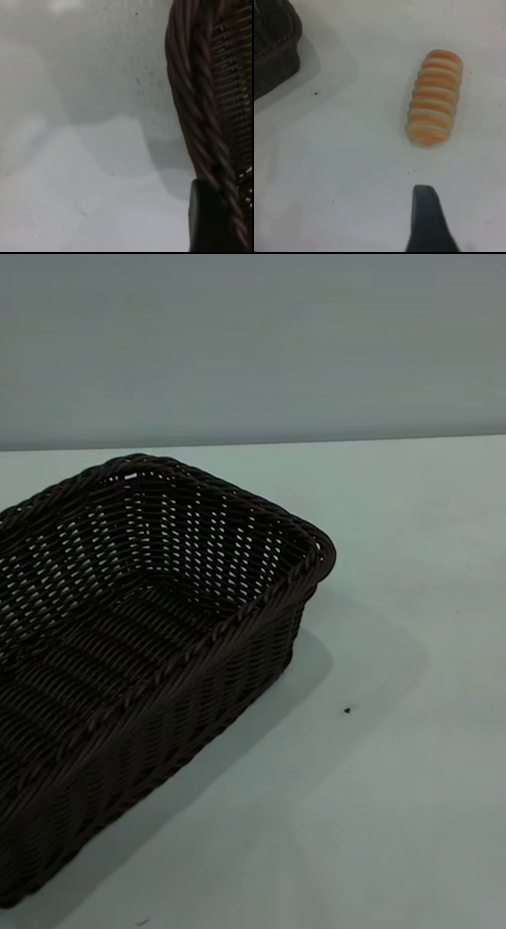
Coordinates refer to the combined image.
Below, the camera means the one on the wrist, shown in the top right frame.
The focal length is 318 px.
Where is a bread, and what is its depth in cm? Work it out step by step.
Location: (434, 97)
Endpoints: (425, 146), (443, 50)
Size in pixels = sqrt((443 - 425)^2 + (146 - 50)^2) = 98 px
Actual size ≈ 14.4 cm
Depth = focal length * actual size / size in pixels = 318 * 14.4 / 98 = 46.7 cm
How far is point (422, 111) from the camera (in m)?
0.434
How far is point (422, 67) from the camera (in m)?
0.471
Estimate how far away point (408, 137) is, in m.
0.466
